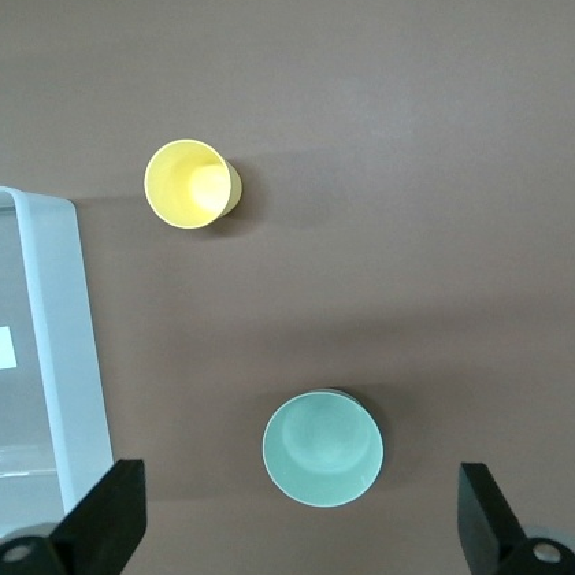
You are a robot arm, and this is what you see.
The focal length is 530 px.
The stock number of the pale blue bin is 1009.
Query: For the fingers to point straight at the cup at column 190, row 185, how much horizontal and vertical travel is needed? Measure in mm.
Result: Correction is 139 mm to the left and 115 mm up.
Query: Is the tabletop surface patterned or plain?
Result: Plain, with no pattern
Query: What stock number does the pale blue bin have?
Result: 1009
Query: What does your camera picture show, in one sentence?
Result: It shows a yellow cup, a turquoise bowl and part of a pale blue bin on a grey-brown surface, with black gripper fingers at the bottom.
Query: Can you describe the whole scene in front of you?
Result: A yellow cup and a turquoise bowl sit apart on a plain grey-brown surface, both open towards the camera. Part of a pale blue bin is visible at the left edge. Two dark gripper fingers reach in from the bottom corners.
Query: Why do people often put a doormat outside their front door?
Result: So that visitors can wipe dirt and water off their shoes before coming in.
